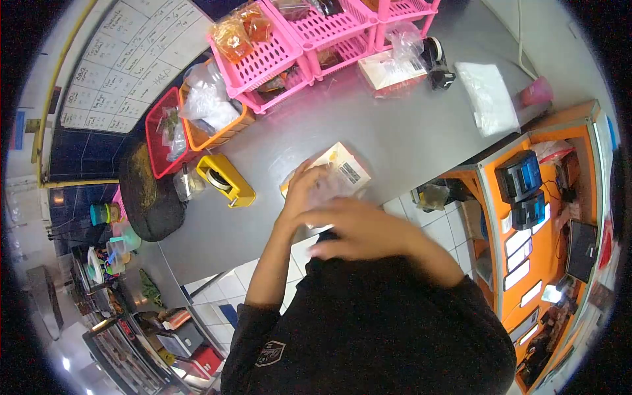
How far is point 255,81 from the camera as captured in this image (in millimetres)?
385

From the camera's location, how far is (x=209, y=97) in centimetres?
50.5

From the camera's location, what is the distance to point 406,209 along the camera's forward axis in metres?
1.301

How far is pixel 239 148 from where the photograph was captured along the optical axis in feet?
2.068

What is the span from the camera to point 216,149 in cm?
63.3

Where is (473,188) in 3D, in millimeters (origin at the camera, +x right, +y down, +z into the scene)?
(560, -27, 567)

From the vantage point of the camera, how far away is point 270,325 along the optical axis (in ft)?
1.145

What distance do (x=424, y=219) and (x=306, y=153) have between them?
1100 millimetres

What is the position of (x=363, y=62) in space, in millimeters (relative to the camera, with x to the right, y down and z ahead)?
(126, -367, 460)

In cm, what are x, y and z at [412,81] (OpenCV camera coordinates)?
(26.4, -31.6, 45.1)

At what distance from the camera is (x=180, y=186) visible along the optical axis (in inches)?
24.17

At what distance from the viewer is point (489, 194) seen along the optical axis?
0.483m

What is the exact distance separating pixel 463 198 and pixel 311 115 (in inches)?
34.48

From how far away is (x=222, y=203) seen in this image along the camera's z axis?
686mm

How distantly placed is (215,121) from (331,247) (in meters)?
0.541
